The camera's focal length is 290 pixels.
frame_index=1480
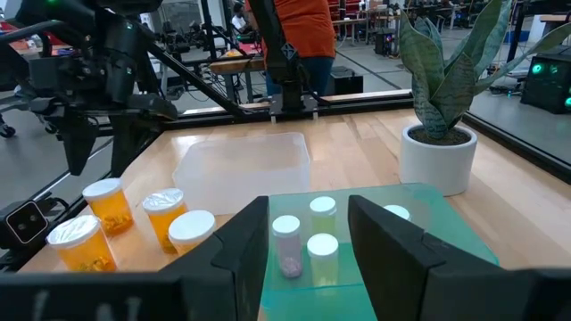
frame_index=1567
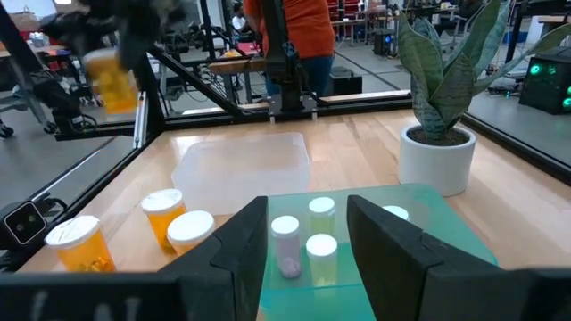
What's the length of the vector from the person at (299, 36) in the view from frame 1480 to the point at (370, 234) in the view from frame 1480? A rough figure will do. 1.12 meters.
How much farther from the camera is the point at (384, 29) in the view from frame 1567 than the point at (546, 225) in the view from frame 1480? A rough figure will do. 4.00 meters.
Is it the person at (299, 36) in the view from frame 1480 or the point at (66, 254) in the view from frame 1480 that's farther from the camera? The person at (299, 36) in the view from frame 1480.
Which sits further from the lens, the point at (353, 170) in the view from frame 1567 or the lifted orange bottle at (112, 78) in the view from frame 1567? The point at (353, 170) in the view from frame 1567.
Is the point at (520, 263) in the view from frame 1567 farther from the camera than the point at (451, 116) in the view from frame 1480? Nope.
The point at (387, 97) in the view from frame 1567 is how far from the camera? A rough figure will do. 0.77 meters.
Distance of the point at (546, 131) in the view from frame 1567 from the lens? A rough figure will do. 2.26 meters.
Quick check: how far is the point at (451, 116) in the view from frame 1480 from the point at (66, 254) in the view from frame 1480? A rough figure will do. 0.46 meters.
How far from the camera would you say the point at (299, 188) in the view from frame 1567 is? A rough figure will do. 0.41 meters.
